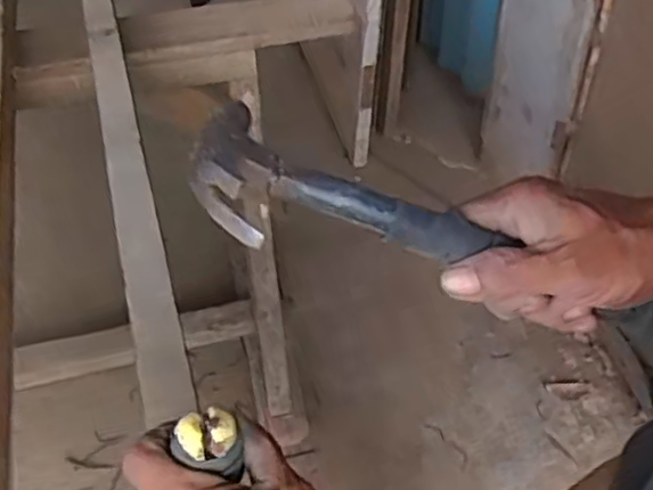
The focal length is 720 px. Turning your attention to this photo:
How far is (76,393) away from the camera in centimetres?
148.9

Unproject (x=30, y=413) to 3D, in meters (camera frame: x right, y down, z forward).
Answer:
(-0.572, 0.322, 1.442)

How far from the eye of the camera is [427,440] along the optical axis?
138.8 cm

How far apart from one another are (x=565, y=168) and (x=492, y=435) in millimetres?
544

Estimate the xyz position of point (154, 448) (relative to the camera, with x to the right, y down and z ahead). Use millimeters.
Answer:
(-90, 105, 389)

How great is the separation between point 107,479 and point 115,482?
0.019 metres

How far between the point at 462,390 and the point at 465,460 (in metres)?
0.162

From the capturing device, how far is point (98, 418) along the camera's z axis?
58.96 inches

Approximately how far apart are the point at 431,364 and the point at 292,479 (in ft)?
3.835

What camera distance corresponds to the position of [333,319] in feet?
5.369

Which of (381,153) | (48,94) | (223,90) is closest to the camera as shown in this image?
(48,94)

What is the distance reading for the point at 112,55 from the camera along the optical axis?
0.826 metres

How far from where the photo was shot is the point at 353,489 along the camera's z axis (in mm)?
1283

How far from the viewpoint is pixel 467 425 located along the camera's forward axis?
140.4 cm

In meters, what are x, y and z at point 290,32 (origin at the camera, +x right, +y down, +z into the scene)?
(-0.052, -0.305, 1.007)

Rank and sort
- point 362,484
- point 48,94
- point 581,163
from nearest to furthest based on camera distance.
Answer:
1. point 48,94
2. point 362,484
3. point 581,163

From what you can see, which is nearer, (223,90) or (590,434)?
(223,90)

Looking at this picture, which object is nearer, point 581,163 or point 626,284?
point 626,284

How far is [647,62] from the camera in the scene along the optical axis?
127.0cm

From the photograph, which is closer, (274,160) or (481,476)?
(274,160)

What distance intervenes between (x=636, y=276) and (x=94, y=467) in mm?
1272

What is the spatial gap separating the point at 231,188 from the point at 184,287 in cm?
119.1

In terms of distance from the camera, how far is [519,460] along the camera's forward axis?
1349mm
